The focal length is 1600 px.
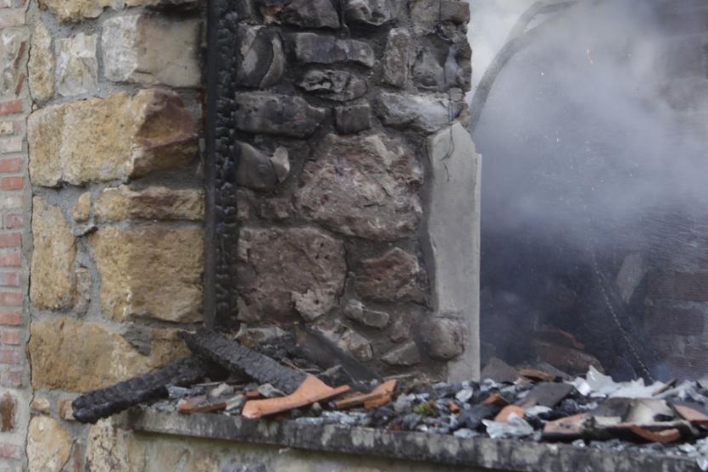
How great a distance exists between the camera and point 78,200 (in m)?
5.44

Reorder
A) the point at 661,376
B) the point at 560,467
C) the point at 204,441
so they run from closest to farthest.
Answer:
the point at 560,467, the point at 204,441, the point at 661,376

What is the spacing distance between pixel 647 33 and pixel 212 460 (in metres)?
3.20

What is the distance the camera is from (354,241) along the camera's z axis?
566 cm

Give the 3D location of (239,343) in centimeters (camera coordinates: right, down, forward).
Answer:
(-38, 36, 535)

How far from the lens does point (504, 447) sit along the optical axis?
3777mm

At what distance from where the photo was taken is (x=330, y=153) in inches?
220

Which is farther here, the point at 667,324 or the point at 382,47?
the point at 667,324

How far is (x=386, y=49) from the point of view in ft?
18.7

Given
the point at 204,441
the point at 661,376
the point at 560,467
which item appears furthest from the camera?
the point at 661,376

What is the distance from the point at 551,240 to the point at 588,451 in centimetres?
372

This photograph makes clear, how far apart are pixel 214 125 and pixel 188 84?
168mm

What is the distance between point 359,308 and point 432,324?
0.29 m

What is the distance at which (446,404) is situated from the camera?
14.6 ft

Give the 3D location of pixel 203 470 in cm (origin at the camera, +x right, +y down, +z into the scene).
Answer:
(-45, 70, 485)

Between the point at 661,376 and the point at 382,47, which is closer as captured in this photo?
the point at 382,47

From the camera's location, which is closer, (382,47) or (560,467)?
(560,467)

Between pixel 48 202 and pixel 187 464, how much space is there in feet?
3.89

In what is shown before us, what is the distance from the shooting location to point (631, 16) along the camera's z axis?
705 cm

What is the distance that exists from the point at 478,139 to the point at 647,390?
3.14 metres

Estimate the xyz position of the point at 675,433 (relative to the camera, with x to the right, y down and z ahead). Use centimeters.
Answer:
(70, 43, 365)

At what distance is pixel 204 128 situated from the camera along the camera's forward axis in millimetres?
5360

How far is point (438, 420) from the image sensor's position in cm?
423
